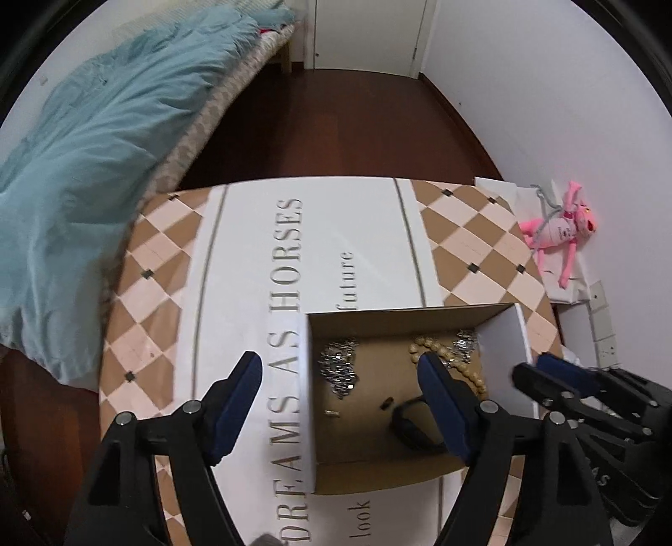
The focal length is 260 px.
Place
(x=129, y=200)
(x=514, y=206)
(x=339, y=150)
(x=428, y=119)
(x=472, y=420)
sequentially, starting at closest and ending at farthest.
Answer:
1. (x=472, y=420)
2. (x=129, y=200)
3. (x=514, y=206)
4. (x=339, y=150)
5. (x=428, y=119)

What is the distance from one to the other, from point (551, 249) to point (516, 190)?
0.761 ft

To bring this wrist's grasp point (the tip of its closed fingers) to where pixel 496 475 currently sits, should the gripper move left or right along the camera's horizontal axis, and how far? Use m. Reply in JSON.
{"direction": "right", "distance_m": 0.042}

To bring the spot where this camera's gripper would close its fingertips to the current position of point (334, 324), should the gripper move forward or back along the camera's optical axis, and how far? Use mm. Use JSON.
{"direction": "forward", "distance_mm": 59}

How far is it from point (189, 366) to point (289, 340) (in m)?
0.103

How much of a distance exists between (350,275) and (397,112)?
1433 millimetres

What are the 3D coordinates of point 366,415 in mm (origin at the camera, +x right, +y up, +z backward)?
(25, -112, -203)

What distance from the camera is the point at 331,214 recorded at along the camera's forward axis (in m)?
0.292

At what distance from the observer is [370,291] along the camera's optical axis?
254 millimetres

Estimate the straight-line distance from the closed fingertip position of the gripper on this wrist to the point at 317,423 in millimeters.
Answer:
107

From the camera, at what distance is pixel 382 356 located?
8.89 inches

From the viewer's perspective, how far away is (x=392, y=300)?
0.824ft

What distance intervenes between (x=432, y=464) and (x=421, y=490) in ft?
0.192

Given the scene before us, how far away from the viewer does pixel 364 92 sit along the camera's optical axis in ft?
4.380

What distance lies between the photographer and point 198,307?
0.765 feet

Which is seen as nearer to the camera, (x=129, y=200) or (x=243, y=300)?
(x=243, y=300)

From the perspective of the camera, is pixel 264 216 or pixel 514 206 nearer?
pixel 264 216

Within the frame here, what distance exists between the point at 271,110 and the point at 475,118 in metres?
1.125

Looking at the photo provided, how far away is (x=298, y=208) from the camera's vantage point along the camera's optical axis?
29.2 centimetres

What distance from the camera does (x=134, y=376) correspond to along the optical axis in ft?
0.636

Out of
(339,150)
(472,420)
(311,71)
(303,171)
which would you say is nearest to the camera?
(472,420)

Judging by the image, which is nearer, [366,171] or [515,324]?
[515,324]

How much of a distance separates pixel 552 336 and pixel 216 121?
0.763 metres

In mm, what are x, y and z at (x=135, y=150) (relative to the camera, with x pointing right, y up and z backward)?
(-281, 189, -239)

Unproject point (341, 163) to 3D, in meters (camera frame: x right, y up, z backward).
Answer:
(0.014, 0.507, -0.983)

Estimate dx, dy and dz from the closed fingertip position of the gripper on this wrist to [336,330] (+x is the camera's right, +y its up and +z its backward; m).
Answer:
(-0.001, 0.000, -0.071)

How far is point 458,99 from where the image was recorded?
1151 mm
